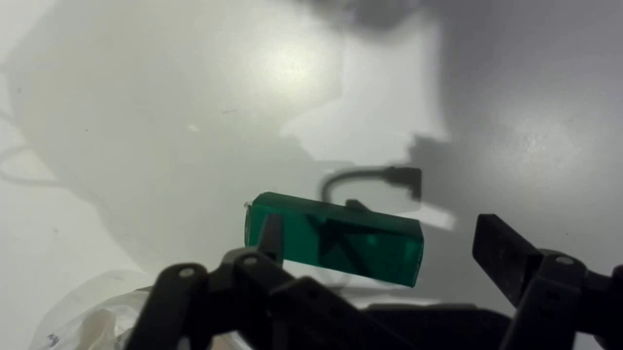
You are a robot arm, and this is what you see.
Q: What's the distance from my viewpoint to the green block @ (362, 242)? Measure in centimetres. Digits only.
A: 22.7
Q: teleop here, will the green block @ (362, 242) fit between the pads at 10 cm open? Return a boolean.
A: true
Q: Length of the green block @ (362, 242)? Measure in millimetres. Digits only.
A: 114
